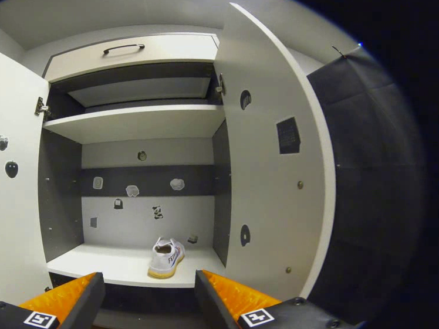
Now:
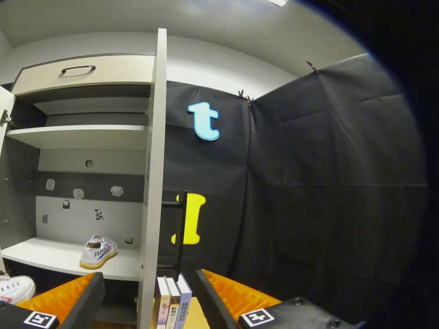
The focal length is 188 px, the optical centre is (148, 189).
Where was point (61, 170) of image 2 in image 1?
[110, 165]
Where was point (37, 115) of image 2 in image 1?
[74, 106]
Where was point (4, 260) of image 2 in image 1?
[51, 275]
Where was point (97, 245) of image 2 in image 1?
[167, 249]
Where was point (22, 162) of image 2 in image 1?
[63, 158]
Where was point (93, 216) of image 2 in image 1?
[150, 215]
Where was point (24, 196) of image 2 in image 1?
[68, 198]
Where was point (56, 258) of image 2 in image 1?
[112, 267]
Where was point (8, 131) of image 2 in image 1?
[45, 122]
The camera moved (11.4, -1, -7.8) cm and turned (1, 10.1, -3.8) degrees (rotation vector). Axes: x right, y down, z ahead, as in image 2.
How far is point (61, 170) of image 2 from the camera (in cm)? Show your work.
Match in image 1: (110, 165)
Lens distortion: too large to triangulate
Depth by eye ~ 74.3 cm
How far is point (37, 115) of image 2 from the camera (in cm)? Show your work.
Match in image 1: (74, 106)
Lens distortion: too large to triangulate
Depth by eye ~ 63.1 cm
